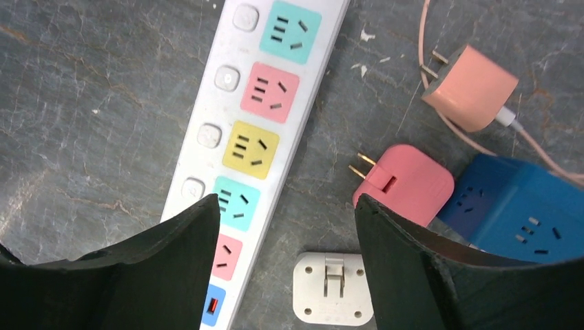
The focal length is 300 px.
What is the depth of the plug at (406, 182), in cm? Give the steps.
Real size ~ 7.6 cm
Edge pixels: (349, 166), (450, 195)
Apparent size = sqrt((450 - 349)**2 + (195 - 166)**2) = 105 px
Depth = focal length * real size / apparent size = 300 * 7.6 / 105 = 21.7 cm
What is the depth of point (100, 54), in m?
0.24
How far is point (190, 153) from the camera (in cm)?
21.4
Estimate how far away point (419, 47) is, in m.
0.22
